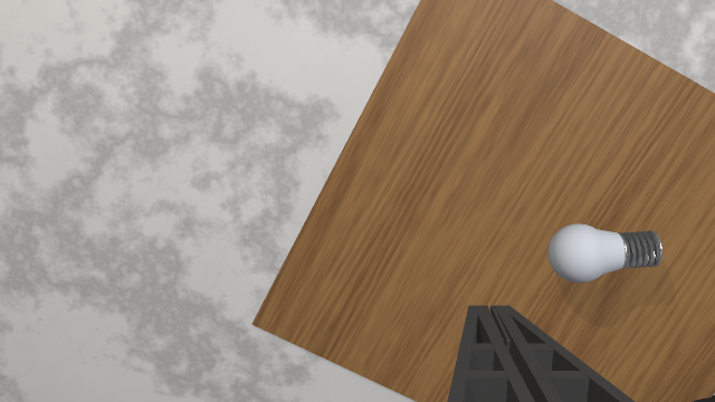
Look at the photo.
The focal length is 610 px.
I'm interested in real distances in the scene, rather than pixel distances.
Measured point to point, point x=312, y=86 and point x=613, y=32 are twenty-one centimetres apart.
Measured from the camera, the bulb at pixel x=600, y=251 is forty-one centimetres away.
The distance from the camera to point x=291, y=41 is forty-two centimetres.
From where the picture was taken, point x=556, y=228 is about forty-five centimetres away.
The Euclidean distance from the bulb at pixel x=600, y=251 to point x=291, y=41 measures twenty-five centimetres.
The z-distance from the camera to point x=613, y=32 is forty-one centimetres.
